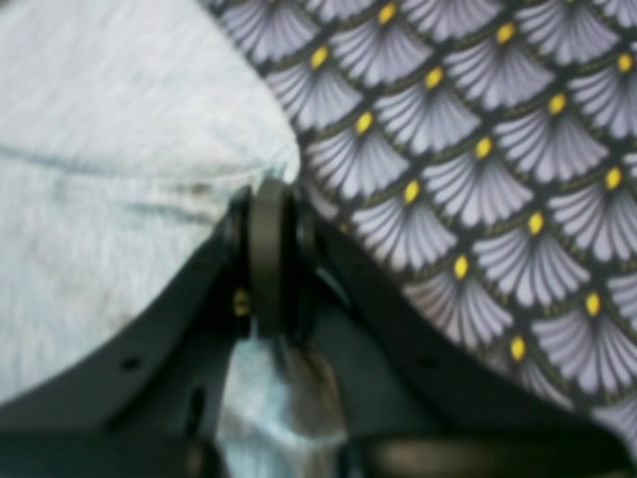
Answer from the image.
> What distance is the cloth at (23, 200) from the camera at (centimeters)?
About 12.0cm from the camera.
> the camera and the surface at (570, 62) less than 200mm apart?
yes
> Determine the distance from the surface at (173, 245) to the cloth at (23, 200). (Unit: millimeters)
Estimated: 59mm.
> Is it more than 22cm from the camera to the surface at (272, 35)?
no
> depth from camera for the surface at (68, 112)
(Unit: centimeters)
Depth: 12.3cm.
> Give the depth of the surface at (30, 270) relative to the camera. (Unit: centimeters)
Roughly 11.8cm.
